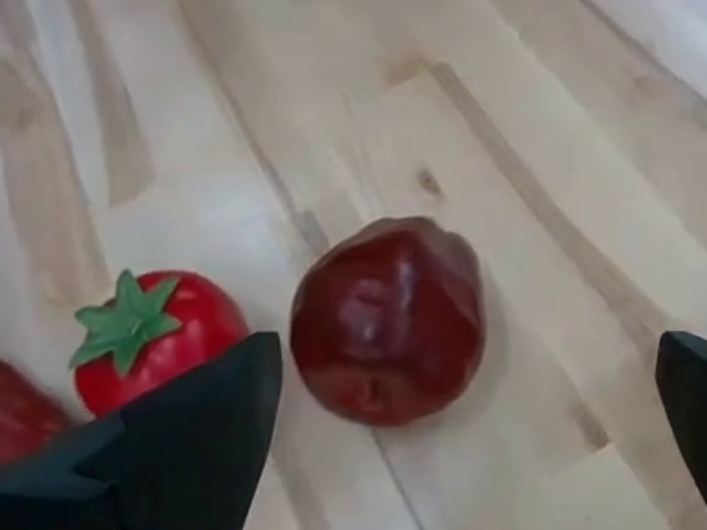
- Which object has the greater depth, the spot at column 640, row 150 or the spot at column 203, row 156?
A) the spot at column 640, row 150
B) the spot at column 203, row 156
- B)
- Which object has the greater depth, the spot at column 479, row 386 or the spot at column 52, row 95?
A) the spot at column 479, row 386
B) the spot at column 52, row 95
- B)
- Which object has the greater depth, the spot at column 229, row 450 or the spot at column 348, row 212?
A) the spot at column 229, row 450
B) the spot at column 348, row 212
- B)
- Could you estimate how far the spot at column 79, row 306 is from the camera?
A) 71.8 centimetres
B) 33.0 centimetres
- B)
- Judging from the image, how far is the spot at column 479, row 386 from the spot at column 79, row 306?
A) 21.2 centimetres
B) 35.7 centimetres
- A)
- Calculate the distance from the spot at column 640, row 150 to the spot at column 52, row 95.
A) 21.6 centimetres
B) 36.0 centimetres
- B)
